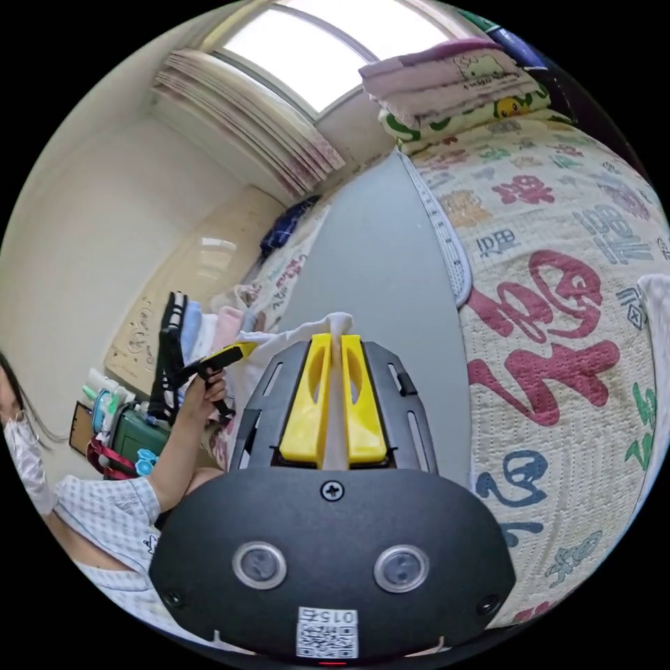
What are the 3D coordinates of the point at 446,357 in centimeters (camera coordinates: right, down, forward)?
(14.7, 2.3, 23.7)

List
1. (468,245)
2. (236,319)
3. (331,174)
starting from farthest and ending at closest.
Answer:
(331,174), (236,319), (468,245)

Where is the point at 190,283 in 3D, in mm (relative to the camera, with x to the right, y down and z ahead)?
(-1130, -445, 1250)

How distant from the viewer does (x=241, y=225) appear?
5.194 ft

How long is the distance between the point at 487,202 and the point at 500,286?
0.264 m

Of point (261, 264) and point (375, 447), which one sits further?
point (261, 264)

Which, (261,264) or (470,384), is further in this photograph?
(261,264)

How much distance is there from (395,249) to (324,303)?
0.220 metres

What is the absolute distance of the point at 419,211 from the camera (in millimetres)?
437

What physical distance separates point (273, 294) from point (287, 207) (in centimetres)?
167.7

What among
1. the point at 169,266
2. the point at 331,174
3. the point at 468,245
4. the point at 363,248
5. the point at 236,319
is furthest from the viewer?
the point at 331,174

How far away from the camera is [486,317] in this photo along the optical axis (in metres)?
0.230

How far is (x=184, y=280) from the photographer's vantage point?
1.221 metres

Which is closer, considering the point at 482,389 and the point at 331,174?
the point at 482,389

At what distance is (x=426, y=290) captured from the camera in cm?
30.8

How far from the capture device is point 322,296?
0.529 metres

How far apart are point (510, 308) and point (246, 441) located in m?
0.326

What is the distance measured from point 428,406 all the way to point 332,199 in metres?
1.480

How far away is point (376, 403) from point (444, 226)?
45.2 cm

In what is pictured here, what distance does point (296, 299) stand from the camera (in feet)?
2.103

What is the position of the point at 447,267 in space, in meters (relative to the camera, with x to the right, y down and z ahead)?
(0.197, -0.128, 0.303)

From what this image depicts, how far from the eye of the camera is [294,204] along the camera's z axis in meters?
1.855

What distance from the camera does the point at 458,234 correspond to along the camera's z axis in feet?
1.076
